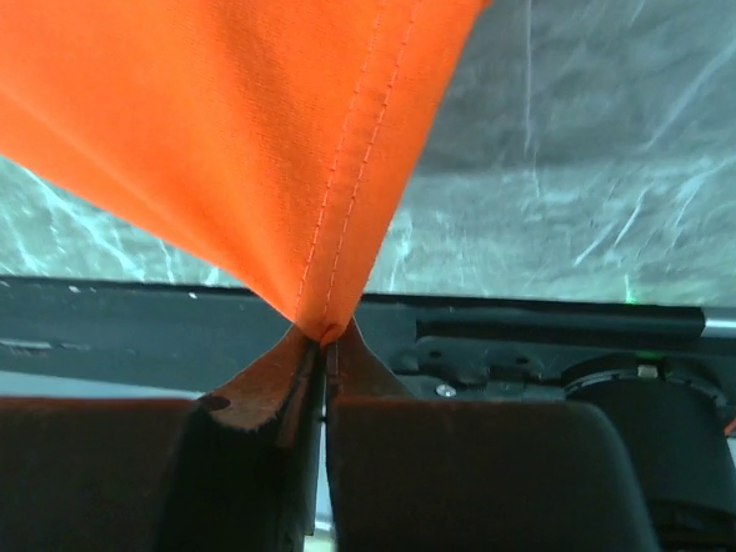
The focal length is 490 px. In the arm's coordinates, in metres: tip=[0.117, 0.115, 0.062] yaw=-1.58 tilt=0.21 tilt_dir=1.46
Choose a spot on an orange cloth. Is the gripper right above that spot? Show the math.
Orange cloth: pixel (238, 101)
Spot straight below the gripper: (363, 194)
Gap right in the picture ≈ -0.038 m
Gap up in the picture ≈ 0.041 m
Picture right, in the arm's axes = (cos(yaw), sin(yaw)) = (cos(-1.58), sin(-1.58)) = (-0.009, -1.000)
Picture up, in the arm's axes = (-sin(yaw), cos(yaw)) = (1.000, -0.009)
Move = gap right × picture right + gap up × picture up = -0.038 × (-0.009, -1.000) + 0.041 × (1.000, -0.009) = (0.041, 0.038) m
New position = tip + move = (0.117, 0.115) + (0.041, 0.038) = (0.158, 0.153) m
Distance to move = √(0.041² + 0.038²) = 0.056 m
Lined up (within 0.02 m)? 0.056 ≥ 0.02, so no
